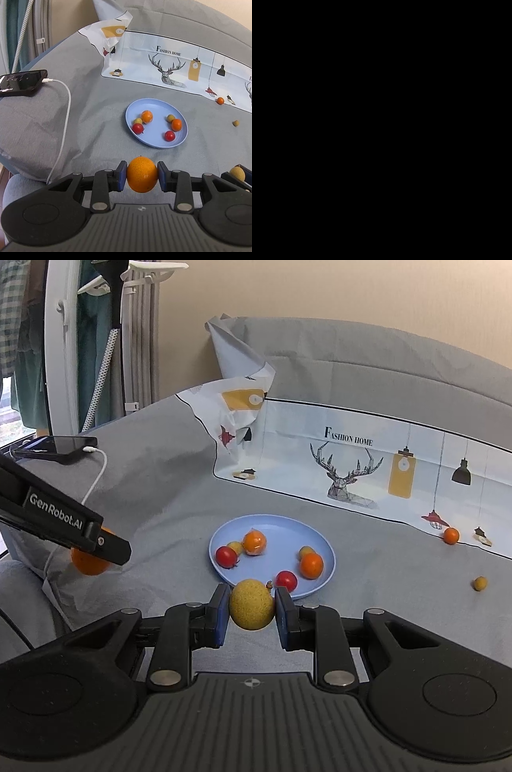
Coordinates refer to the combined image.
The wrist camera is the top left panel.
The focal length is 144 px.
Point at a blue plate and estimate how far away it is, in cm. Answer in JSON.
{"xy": [146, 141], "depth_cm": 37.3}
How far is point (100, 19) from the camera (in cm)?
49.5
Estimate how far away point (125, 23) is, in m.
0.506
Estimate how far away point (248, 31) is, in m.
0.522
